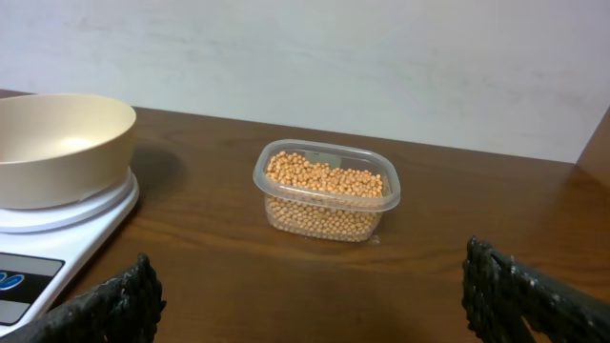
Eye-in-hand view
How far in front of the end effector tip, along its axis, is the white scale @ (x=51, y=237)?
15.7 centimetres.
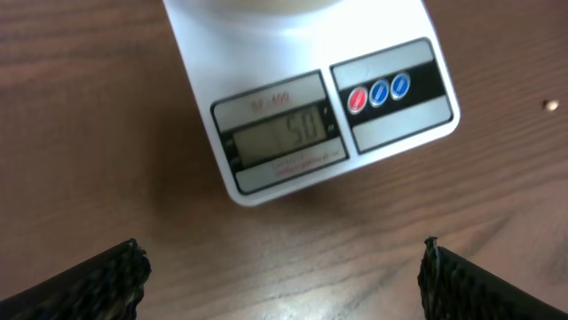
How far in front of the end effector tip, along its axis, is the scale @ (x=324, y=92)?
9.6 centimetres.
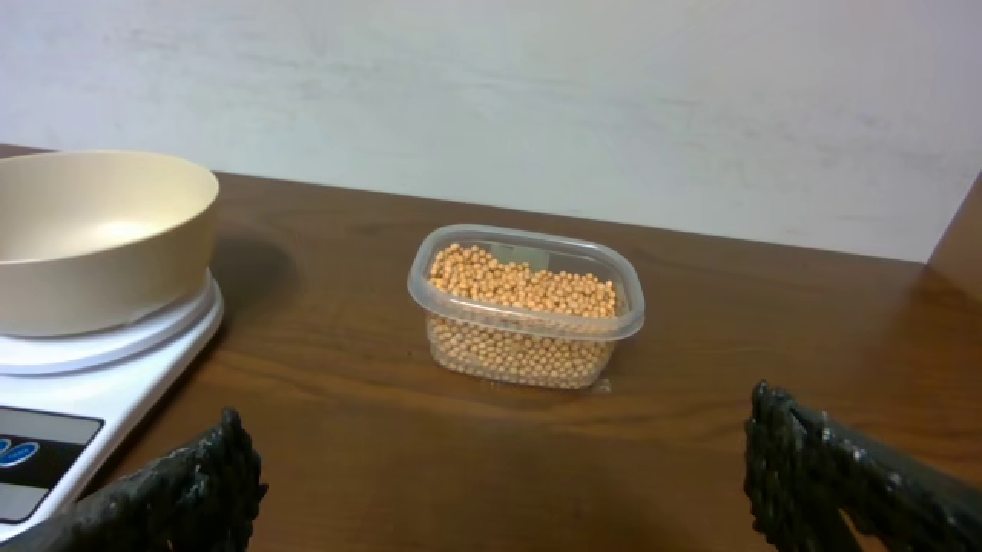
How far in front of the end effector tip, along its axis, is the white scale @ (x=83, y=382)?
15.7 centimetres.
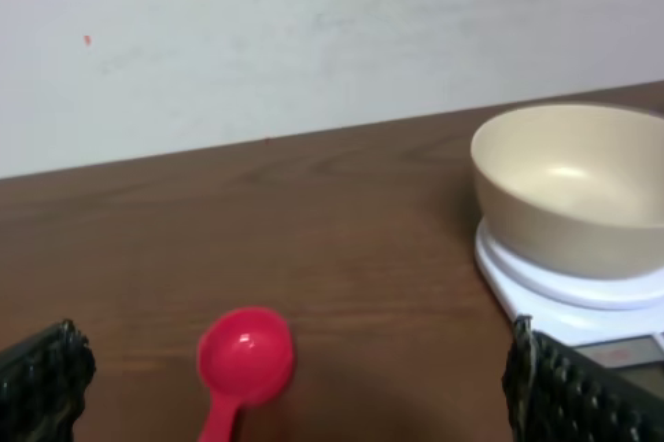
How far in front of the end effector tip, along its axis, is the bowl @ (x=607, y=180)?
27.1 centimetres.
